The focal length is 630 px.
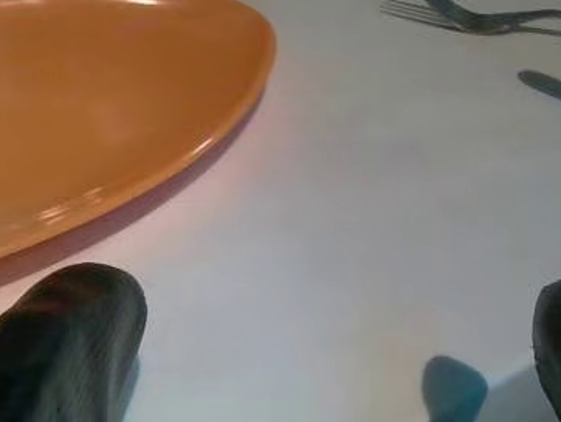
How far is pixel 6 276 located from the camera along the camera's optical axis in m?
0.159

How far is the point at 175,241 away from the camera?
17.4 centimetres

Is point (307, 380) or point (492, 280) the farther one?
point (492, 280)

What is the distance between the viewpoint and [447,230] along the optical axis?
0.595 feet

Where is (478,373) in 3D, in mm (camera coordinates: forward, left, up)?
(139, -44, -37)

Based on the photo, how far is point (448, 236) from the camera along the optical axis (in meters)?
0.179

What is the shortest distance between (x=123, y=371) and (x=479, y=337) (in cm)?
8.9

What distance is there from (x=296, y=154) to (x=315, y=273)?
61 millimetres

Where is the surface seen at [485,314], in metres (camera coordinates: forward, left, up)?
(0.154, -0.051, -0.026)

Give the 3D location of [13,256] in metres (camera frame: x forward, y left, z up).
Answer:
(0.164, 0.070, -0.012)

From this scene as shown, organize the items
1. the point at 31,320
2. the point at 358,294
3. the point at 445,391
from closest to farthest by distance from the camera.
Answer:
1. the point at 31,320
2. the point at 445,391
3. the point at 358,294

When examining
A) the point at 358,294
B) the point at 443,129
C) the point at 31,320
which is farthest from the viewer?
the point at 443,129

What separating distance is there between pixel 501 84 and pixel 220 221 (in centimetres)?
14.7

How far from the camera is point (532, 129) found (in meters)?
0.232

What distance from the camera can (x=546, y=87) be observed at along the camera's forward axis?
0.262 metres

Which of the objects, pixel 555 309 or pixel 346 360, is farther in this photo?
pixel 346 360

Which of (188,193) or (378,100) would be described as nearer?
(188,193)

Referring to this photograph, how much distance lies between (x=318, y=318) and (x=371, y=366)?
19 millimetres

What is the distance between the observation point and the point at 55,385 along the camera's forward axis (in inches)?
2.70

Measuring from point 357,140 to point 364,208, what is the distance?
0.041 m

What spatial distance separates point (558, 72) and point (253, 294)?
0.631ft

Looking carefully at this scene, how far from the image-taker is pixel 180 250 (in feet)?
0.562

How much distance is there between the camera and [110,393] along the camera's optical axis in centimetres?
8.9
